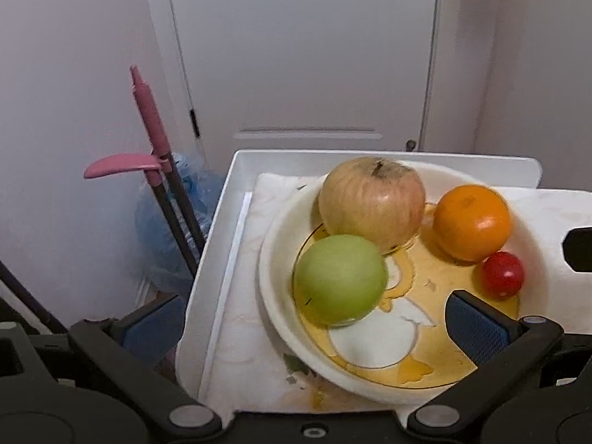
Q: Measuring each object's horizontal distance from the right edge of the image, which is farther, the orange @ (x=471, y=218) or the green apple?
A: The green apple.
Q: Does a tool sliding straight from the orange @ (x=471, y=218) to the green apple move toward the image's right edge?
A: No.
